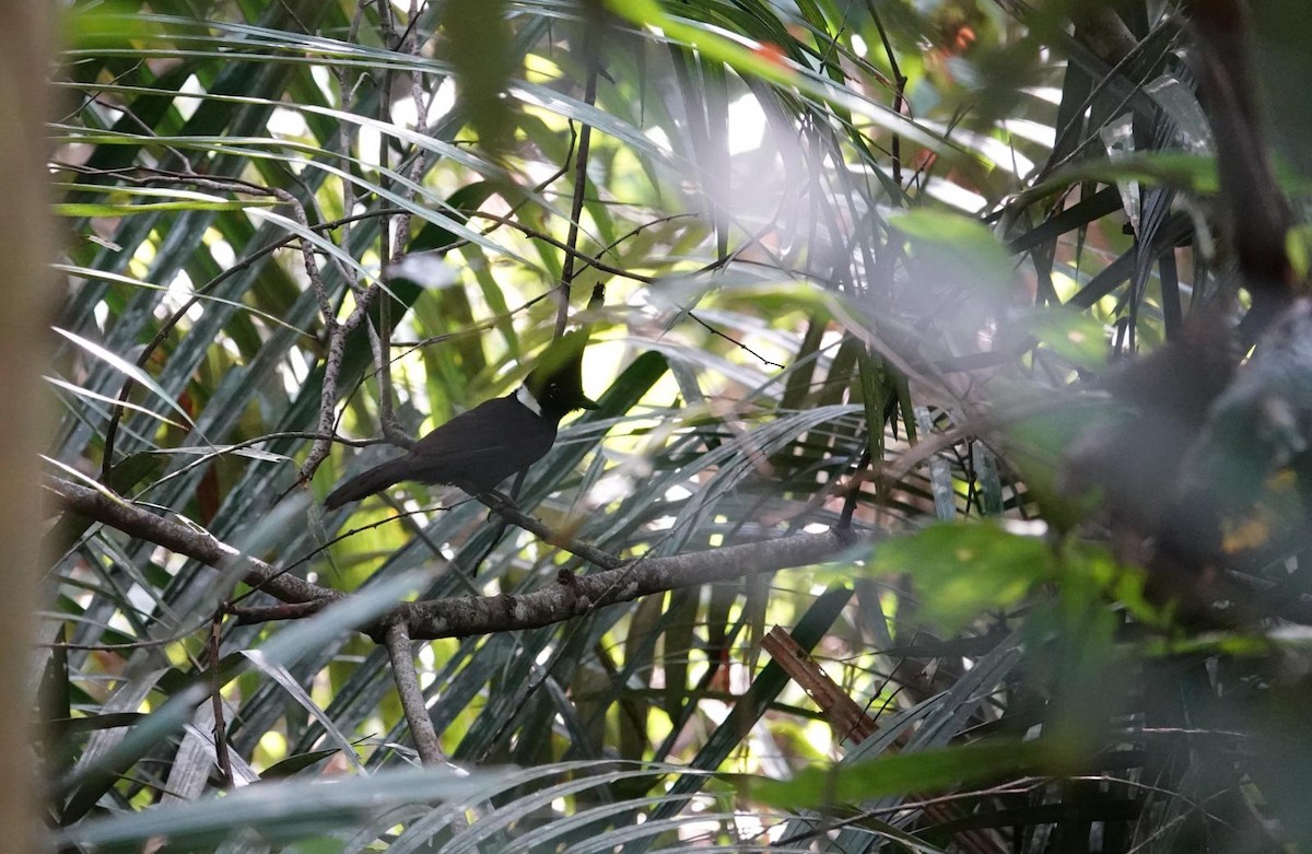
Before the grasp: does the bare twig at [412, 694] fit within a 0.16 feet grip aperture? Yes
